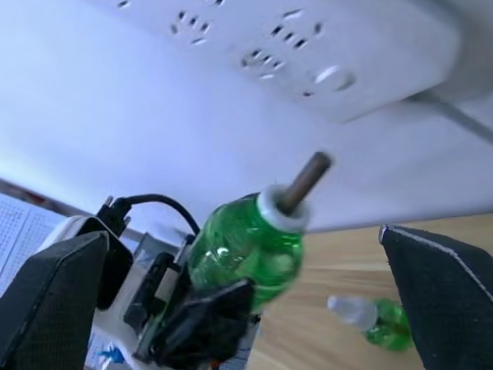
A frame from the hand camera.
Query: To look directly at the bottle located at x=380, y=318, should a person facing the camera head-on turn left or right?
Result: left
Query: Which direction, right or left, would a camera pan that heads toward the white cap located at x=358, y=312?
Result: right
